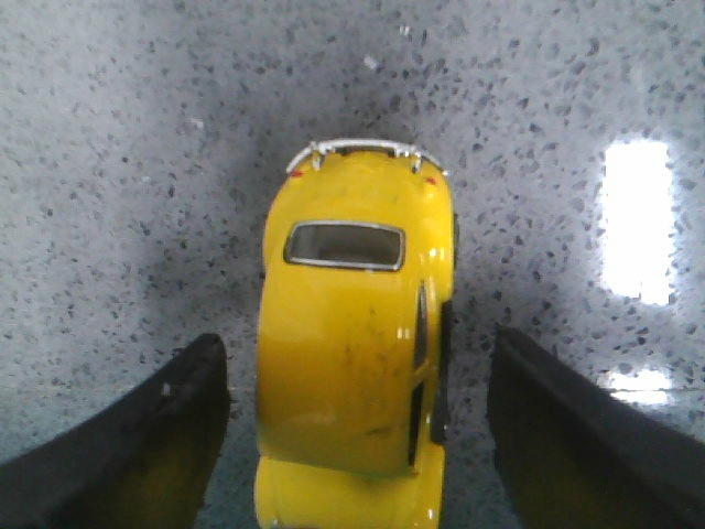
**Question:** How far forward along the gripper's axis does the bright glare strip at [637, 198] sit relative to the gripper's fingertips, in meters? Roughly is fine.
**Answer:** 0.02 m.

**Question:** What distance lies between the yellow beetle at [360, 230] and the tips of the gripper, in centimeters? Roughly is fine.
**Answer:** 4 cm.

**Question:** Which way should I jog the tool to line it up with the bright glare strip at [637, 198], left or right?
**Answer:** Right.

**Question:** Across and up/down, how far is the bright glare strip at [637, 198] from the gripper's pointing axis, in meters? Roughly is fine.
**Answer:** Right: 0.06 m, then up: 0.04 m.

